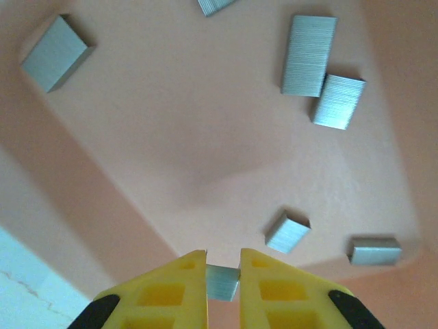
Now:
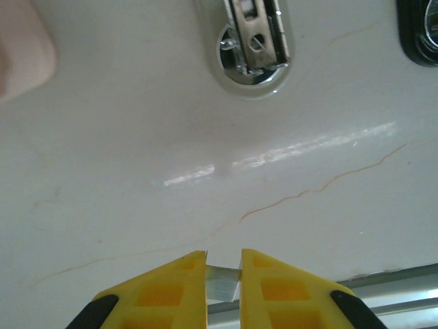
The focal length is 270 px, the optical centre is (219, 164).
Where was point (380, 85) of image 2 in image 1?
out of view
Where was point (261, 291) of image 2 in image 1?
on the gripper
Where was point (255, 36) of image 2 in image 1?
out of view
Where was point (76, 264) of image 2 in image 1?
out of view
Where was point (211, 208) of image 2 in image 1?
out of view
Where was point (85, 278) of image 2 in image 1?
out of view
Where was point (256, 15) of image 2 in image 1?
out of view
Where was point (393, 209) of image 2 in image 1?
out of view
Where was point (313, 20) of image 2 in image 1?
out of view
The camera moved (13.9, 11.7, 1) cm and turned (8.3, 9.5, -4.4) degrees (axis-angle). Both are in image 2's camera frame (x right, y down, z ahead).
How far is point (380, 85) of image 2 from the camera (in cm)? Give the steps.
In image 1: out of view, so can't triangulate
Depth ~ 12.4 cm
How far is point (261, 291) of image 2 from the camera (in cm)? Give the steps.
In image 1: it moves with the camera, so can't triangulate
Depth ~ 6.5 cm
